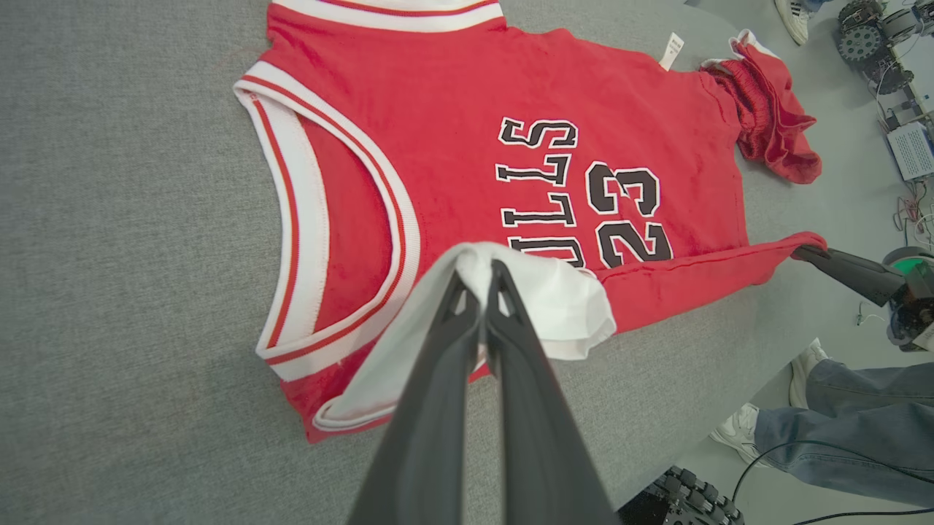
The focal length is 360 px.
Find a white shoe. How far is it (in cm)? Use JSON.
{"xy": [734, 432], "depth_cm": 71.6}
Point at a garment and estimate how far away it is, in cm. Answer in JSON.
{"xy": [844, 420], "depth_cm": 62.0}
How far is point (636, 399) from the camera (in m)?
0.262
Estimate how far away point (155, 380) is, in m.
0.147
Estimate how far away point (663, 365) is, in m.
0.278
